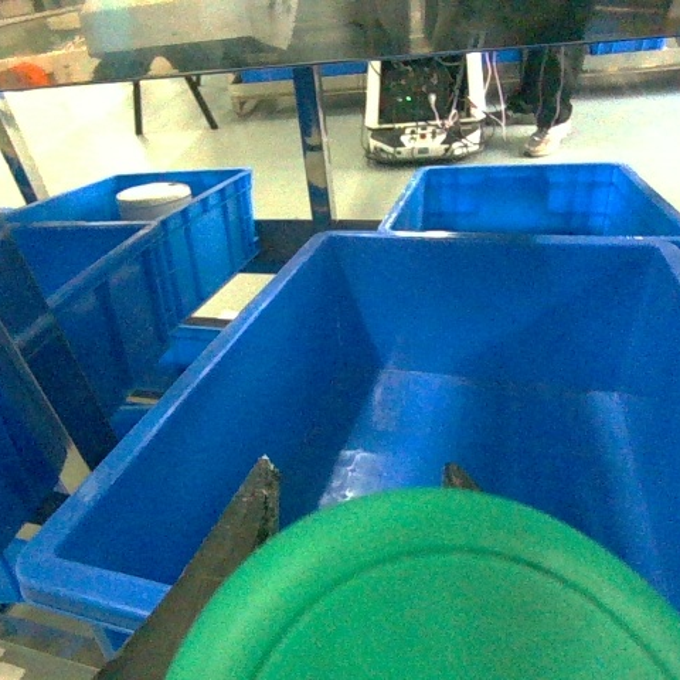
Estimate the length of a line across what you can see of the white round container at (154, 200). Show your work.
Real span: about 13.3 cm
Opposite edges: (119, 208), (190, 194)
Apparent span = sqrt((190 - 119)^2 + (208 - 194)^2) = 72 px
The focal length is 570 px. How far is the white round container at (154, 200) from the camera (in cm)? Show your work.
Depth = focal length * real span / apparent span = 570 * 13.3 / 72 = 105.3 cm
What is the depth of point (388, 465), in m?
0.548
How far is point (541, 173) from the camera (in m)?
0.936
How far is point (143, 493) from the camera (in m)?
0.325
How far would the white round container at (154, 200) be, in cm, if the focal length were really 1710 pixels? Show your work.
Depth = focal length * real span / apparent span = 1710 * 13.3 / 72 = 315.9 cm
